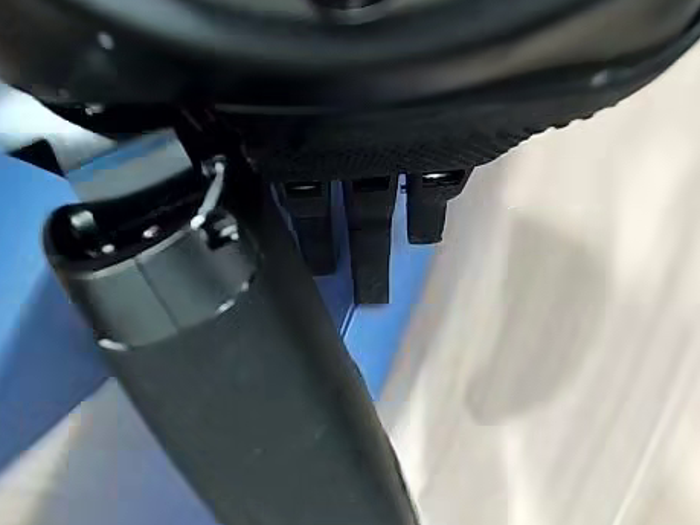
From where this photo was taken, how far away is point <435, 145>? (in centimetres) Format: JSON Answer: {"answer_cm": 6.9}
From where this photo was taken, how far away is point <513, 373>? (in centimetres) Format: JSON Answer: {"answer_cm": 18.6}
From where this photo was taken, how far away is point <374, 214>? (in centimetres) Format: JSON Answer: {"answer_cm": 11.6}
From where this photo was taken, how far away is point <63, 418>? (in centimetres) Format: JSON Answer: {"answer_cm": 11.4}
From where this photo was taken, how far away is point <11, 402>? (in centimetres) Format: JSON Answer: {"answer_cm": 9.0}
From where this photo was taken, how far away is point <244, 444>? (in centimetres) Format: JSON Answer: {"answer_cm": 7.0}
